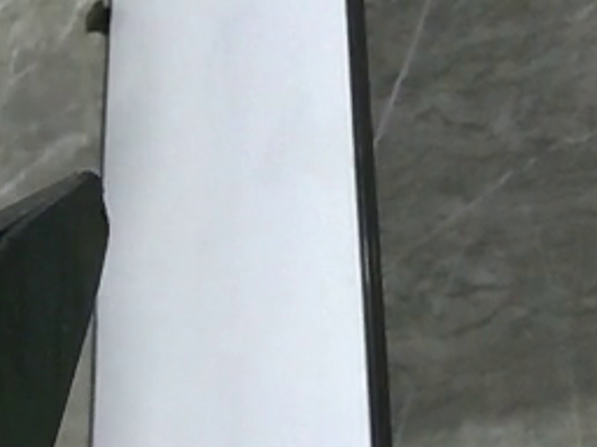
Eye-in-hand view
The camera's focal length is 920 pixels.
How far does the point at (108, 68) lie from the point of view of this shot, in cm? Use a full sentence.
The camera sees the point at (108, 68) at a depth of 59.6 cm.
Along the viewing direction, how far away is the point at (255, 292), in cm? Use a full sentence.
The camera is separated from the point at (255, 292) by 37.8 cm.
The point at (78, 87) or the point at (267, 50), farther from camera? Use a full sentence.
Checking the point at (78, 87) against the point at (267, 50), the farther from the camera turns out to be the point at (78, 87).
